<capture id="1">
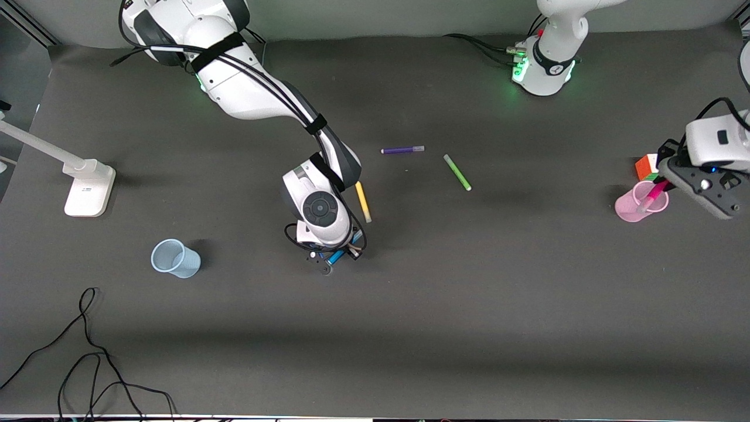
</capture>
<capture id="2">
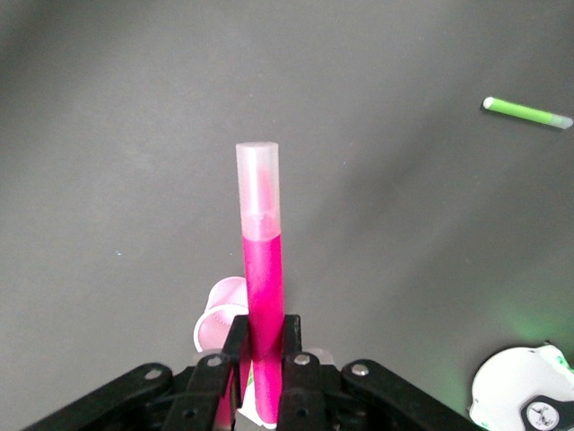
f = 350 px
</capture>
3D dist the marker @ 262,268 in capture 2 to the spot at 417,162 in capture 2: 42.1 cm
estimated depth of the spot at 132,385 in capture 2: 10.5 cm
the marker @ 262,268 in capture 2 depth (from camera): 13.5 cm
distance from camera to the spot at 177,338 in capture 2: 53.3 cm
